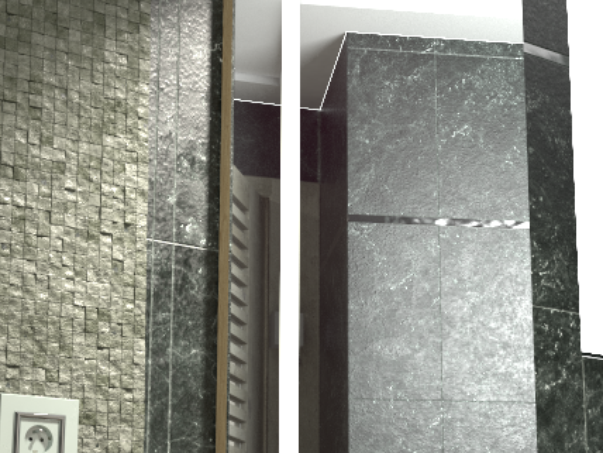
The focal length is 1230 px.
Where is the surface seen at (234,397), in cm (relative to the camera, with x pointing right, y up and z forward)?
(-11, -28, 198)

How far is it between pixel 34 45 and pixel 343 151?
566 mm

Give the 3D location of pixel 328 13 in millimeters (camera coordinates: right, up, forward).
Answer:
(52, 383, 2278)

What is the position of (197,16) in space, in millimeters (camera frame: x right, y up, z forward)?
(-176, 358, 2173)

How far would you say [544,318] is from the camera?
8.10 ft

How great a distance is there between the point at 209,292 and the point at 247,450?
0.89 ft

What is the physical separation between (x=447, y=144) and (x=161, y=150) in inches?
23.3

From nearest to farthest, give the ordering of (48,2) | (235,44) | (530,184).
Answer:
1. (48,2)
2. (235,44)
3. (530,184)

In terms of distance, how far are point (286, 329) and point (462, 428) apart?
408mm

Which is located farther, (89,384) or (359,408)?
(359,408)

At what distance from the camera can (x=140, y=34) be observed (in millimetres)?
2097

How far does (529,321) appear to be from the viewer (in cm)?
238

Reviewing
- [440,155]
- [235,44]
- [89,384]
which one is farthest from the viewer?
[440,155]

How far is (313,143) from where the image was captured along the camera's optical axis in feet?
7.18

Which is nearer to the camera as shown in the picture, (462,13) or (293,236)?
(293,236)

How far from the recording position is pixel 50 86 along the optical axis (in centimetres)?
198

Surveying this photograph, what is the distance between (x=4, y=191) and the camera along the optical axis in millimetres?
1893

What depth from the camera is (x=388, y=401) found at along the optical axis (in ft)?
7.04

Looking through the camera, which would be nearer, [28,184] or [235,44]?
[28,184]

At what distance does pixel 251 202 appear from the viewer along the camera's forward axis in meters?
2.09

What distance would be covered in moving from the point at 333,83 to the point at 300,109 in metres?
0.09

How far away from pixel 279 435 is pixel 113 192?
475 millimetres

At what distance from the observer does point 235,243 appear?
6.72 ft
